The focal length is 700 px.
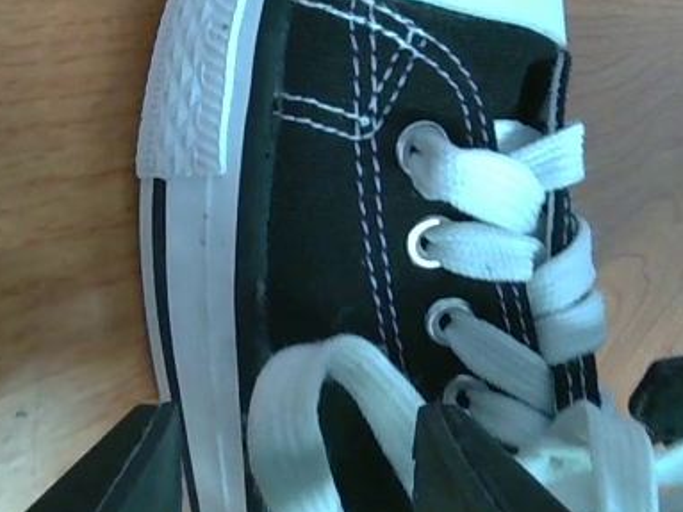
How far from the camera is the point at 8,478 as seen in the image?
0.109m

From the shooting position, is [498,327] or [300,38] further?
[498,327]

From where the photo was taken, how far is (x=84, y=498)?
6.9 cm

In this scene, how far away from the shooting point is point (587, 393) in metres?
0.130

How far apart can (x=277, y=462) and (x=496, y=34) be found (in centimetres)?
8.2

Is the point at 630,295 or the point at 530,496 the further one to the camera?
the point at 630,295

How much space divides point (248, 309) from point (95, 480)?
1.62 inches

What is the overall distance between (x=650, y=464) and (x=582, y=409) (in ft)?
0.042

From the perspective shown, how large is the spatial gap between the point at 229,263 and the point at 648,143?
0.233m

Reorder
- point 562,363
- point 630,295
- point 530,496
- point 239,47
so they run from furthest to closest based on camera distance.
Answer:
point 630,295, point 562,363, point 239,47, point 530,496

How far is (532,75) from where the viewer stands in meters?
0.134

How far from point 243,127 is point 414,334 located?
0.050 m

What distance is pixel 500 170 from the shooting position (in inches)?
4.50

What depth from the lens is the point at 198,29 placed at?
0.106 meters

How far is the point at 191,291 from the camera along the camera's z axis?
0.111 m

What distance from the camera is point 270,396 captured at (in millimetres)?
106

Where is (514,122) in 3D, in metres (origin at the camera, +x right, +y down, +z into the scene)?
(0.032, -0.025, 0.132)

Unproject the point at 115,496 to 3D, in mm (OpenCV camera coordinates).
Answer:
(-22, 24, 70)

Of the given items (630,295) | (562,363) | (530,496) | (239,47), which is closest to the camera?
(530,496)

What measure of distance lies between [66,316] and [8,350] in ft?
0.035

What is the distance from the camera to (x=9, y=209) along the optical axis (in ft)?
0.345

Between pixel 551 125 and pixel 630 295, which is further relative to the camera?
pixel 630 295

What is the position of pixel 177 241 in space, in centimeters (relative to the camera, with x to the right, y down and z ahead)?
(-2.6, -0.2, 11.1)
